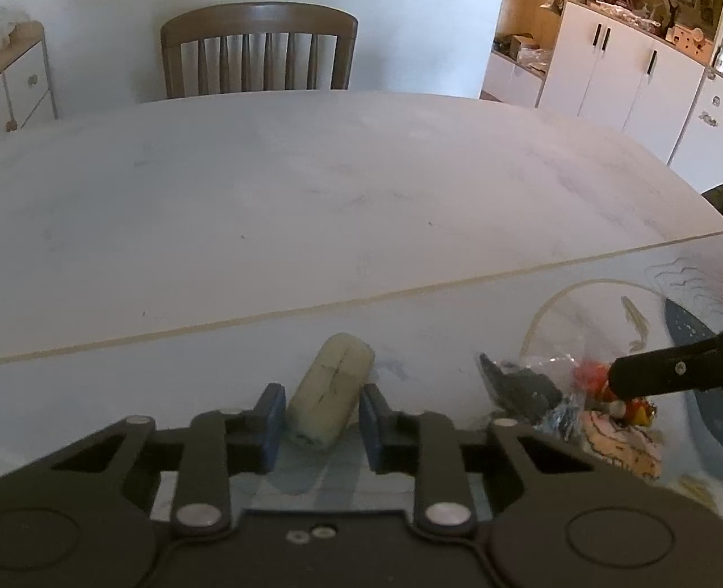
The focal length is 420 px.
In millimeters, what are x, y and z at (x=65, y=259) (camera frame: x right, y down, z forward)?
(-176, -21, 208)

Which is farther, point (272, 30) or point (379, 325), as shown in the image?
point (272, 30)

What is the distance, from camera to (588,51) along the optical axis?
6.192ft

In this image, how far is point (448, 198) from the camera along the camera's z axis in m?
0.305

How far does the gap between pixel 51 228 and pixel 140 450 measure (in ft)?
0.759

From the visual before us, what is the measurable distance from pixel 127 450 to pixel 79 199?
0.252m

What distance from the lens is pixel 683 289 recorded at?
0.287 metres

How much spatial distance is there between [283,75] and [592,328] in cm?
94.6

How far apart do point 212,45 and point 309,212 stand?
79.4 cm

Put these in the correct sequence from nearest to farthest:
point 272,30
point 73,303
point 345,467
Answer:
1. point 345,467
2. point 73,303
3. point 272,30

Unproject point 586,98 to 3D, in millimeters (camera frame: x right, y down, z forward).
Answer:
(1331, -1119, 2022)

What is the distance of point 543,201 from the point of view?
33.0 cm

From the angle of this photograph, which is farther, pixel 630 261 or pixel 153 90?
pixel 153 90

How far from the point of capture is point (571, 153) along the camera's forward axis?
432mm

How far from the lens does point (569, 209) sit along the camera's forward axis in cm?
33.2

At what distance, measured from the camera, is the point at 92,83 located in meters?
0.801

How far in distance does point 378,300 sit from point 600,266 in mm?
182

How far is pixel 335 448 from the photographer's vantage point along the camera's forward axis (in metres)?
0.161

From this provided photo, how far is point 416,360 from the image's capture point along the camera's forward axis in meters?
0.199

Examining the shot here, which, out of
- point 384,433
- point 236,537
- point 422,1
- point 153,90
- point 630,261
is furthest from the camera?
point 422,1

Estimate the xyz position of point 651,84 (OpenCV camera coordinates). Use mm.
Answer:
(1512, -1056, 1594)

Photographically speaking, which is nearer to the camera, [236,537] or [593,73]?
[236,537]

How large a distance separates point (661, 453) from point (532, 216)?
20.1 cm
